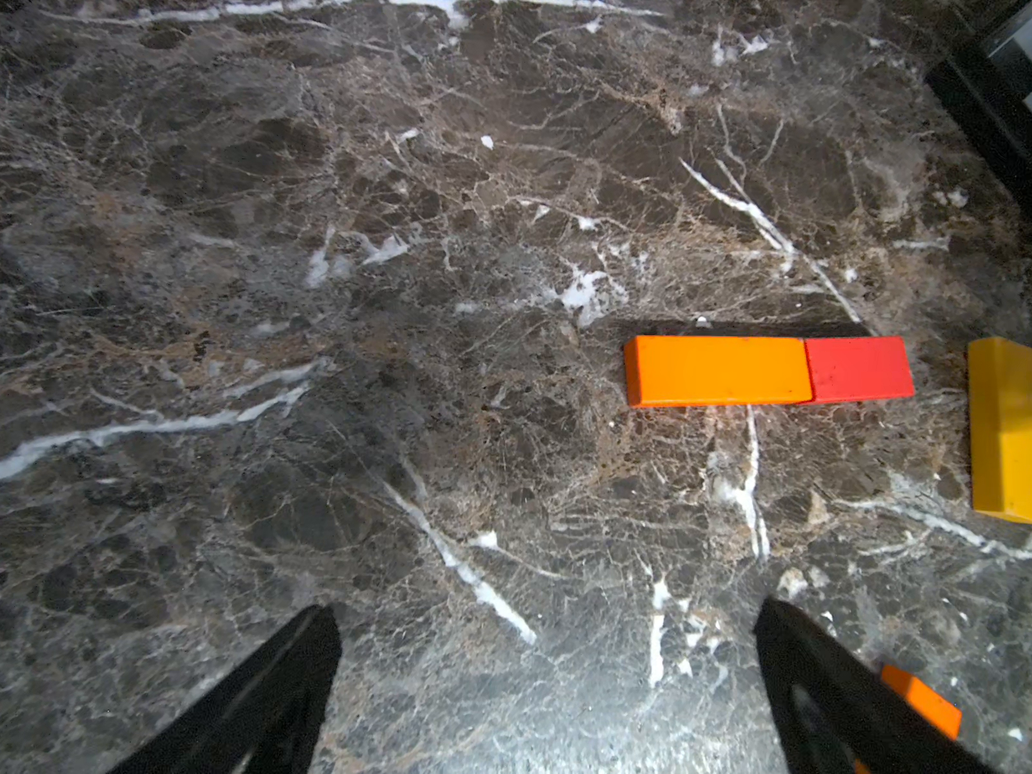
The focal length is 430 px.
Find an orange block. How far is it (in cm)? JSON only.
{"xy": [678, 369], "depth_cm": 19.5}
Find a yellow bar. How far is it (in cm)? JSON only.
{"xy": [1005, 409], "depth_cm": 23.0}
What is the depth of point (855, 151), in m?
0.265
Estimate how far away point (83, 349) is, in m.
0.160
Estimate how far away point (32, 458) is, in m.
0.151
